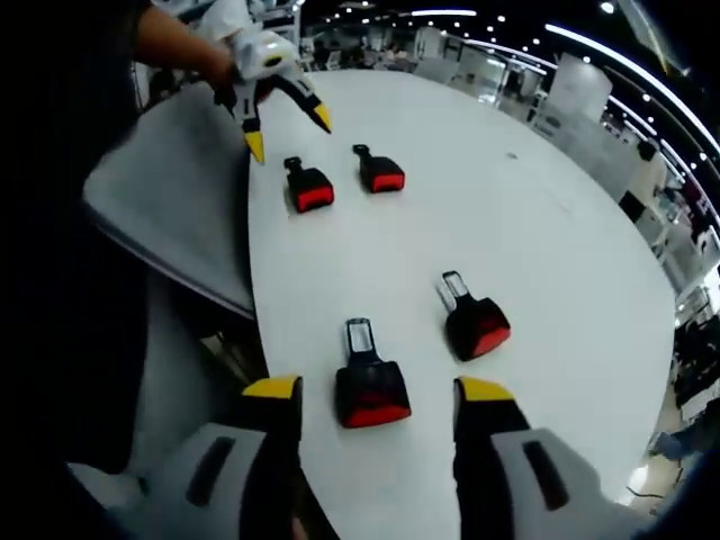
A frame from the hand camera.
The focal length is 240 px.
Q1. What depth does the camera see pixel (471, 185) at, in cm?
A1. ~36.3 cm.

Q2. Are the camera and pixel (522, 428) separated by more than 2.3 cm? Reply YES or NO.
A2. YES.

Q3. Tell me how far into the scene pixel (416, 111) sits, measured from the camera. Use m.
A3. ~0.604 m.

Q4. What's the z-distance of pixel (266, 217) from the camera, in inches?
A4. ~10.9 in.

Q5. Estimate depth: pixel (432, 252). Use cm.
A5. ~26.3 cm.

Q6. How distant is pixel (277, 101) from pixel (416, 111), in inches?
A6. ~19.0 in.

